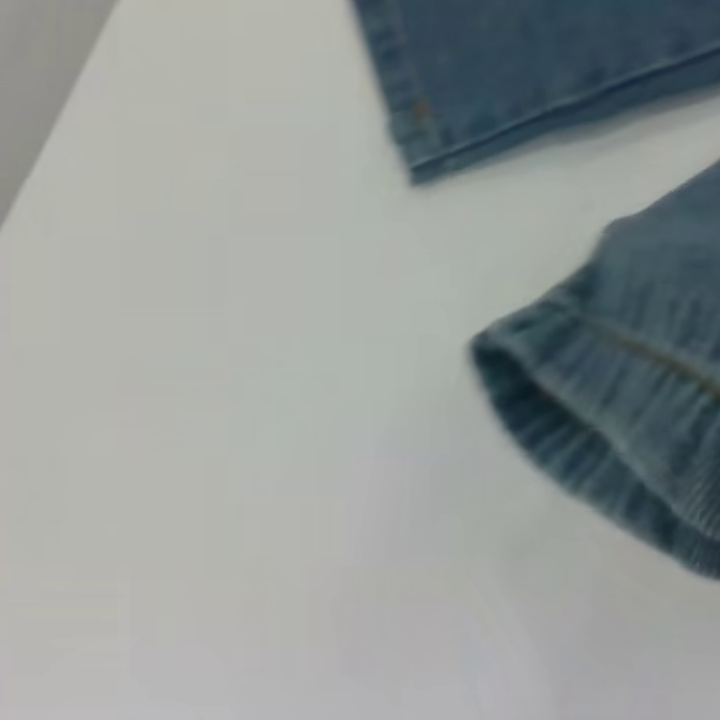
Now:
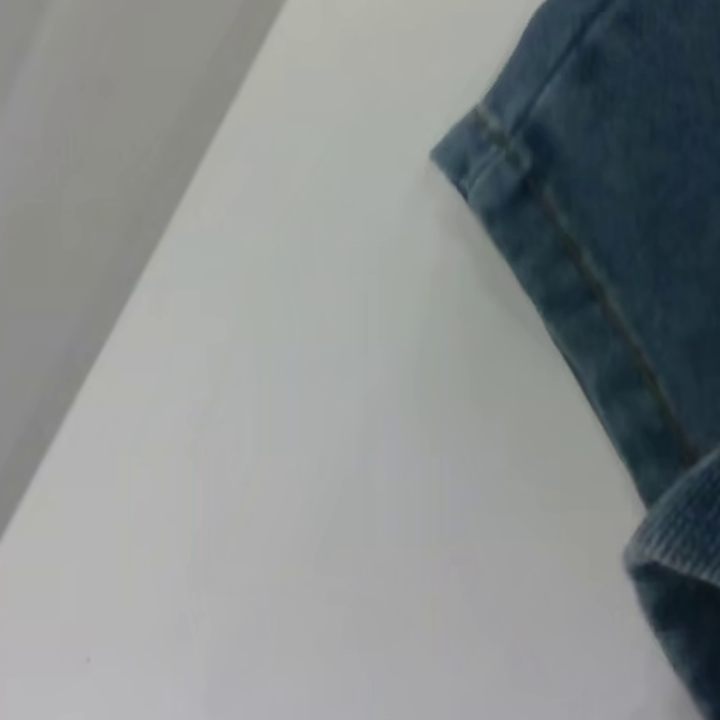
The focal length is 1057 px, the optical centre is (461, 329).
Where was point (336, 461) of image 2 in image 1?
[256, 78]
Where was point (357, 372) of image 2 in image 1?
[272, 23]
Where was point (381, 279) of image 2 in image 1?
out of view
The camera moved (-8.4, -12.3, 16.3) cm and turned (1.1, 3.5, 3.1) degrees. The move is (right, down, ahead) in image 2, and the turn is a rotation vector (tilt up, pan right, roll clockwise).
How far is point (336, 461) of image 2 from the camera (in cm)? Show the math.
In image 1: (256, 78)
Lens distortion: small
Without the rotation = (256, 78) rotated by (-1.1, -3.5, -3.1) degrees = (176, 109)
Parallax in y = 109 - 461 = -352 px
Pixels from centre = 109 - 329 = -220 px
Depth = (focal length * move down - pixels from centre * move ahead) / parallax = (1057 * (-12.3) - (-220) * 16.3) / (-352) = (-13001.1 - (-3586)) / (-352) = -9415.1 / (-352) = 26.7 cm
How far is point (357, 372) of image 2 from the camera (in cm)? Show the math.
In image 1: (272, 23)
Lens distortion: small
Without the rotation = (272, 23) rotated by (-1.1, -3.5, -3.1) degrees = (190, 53)
Parallax in y = 53 - 372 = -319 px
Pixels from centre = 53 - 329 = -276 px
Depth = (focal length * move down - pixels from centre * move ahead) / parallax = (1057 * (-12.3) - (-276) * 16.3) / (-319) = (-13001.1 - (-4498.8)) / (-319) = -8502.3 / (-319) = 26.7 cm
